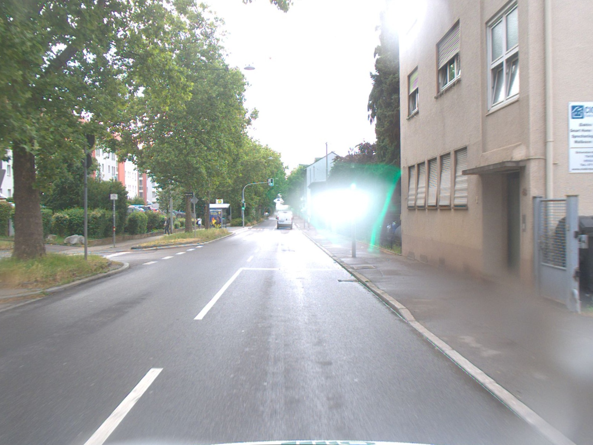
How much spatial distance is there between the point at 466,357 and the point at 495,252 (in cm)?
708

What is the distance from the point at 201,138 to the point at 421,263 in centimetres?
2252

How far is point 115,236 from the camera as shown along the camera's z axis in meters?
41.5

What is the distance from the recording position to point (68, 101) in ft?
51.5

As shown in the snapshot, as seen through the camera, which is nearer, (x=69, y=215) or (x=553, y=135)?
(x=553, y=135)

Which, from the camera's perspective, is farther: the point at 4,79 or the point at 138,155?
the point at 138,155

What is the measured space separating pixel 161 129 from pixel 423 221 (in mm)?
22687

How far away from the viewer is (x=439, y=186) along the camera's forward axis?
17.3 m

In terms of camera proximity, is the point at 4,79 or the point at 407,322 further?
the point at 4,79

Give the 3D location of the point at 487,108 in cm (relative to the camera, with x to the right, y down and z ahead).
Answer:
(422, -240, 1316)

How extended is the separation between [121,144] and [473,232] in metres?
30.2

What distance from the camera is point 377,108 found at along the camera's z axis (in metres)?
31.0

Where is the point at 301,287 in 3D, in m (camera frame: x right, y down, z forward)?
(0.10, 1.40, 13.50)

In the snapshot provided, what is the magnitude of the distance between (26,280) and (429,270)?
987 cm

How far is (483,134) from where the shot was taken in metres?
13.4

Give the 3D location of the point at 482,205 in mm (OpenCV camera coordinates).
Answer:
(4216, -368, 13561)

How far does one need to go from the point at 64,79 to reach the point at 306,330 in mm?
11693

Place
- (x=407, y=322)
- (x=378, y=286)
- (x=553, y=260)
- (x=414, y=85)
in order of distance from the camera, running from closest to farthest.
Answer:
(x=407, y=322), (x=553, y=260), (x=378, y=286), (x=414, y=85)

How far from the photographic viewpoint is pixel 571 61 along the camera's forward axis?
10.7 m

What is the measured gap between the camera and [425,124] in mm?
18832

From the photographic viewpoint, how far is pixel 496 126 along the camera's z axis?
12.5 meters

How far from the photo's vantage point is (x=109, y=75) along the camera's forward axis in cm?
2000

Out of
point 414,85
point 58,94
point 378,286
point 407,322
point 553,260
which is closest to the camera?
point 407,322
